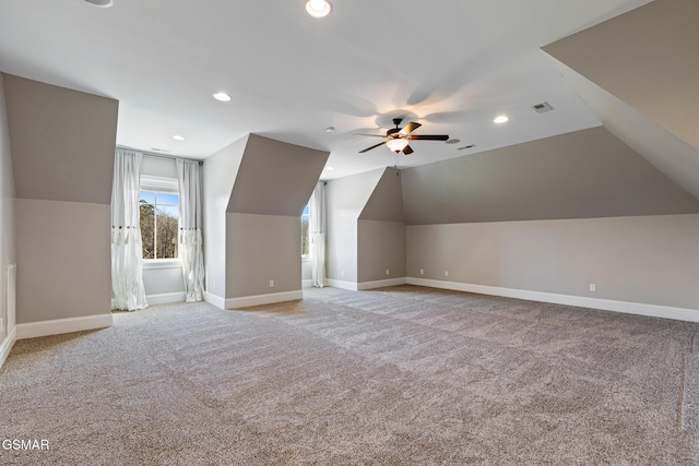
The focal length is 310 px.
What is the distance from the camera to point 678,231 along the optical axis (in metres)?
5.11

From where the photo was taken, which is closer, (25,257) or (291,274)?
(25,257)

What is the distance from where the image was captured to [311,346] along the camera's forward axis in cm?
382

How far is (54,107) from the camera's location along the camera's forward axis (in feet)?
12.0

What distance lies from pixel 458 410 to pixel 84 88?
5056 millimetres

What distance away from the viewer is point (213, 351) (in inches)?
144

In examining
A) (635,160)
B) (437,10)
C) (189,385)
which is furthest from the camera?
(635,160)

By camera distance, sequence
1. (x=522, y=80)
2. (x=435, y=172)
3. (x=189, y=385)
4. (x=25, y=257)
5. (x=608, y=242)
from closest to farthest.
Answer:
(x=189, y=385) → (x=522, y=80) → (x=25, y=257) → (x=608, y=242) → (x=435, y=172)

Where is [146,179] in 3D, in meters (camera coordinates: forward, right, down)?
(6.16, -3.99, -1.05)

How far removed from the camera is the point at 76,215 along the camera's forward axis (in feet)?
14.4

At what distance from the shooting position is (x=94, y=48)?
2.79 metres

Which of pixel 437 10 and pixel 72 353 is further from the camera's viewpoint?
pixel 72 353

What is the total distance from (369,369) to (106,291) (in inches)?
162

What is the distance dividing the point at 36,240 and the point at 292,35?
14.1 ft

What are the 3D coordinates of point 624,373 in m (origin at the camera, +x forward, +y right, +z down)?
(3.06, 2.68, 1.38)

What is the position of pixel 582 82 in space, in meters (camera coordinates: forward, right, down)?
(2.88, 2.14, -1.38)

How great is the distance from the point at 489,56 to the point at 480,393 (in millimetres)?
3030

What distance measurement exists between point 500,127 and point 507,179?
183 cm

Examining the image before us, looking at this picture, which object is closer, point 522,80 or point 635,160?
point 522,80

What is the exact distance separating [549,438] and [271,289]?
202 inches

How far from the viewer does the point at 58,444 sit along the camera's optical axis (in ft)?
6.62

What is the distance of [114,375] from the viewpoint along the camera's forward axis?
302 cm

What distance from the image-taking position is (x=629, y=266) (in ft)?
18.1
